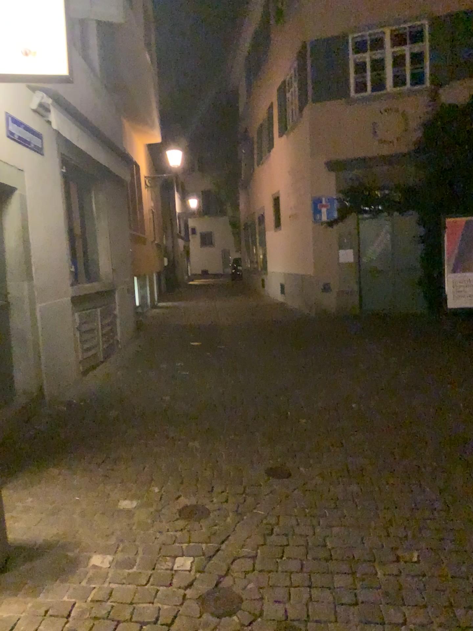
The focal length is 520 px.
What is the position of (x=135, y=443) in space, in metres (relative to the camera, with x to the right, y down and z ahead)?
(-0.79, 1.06, 4.11)

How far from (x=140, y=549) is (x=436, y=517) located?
5.45 feet

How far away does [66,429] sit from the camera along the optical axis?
442 cm

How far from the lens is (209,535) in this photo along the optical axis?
9.22 feet

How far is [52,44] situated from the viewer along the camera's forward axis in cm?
356

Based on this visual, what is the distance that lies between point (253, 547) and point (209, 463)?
1.11 meters

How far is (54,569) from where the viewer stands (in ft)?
8.20

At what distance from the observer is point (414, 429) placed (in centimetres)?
446

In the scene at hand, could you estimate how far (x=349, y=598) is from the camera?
2.30 metres

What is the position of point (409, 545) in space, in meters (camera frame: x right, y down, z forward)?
(0.90, 1.22, 2.71)

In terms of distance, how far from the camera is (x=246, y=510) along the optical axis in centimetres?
309

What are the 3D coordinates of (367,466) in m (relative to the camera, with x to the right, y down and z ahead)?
(0.94, 1.12, 3.72)

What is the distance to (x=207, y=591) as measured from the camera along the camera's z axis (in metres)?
2.35

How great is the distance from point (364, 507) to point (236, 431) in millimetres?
1531

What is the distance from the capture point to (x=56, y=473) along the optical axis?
3.55 meters
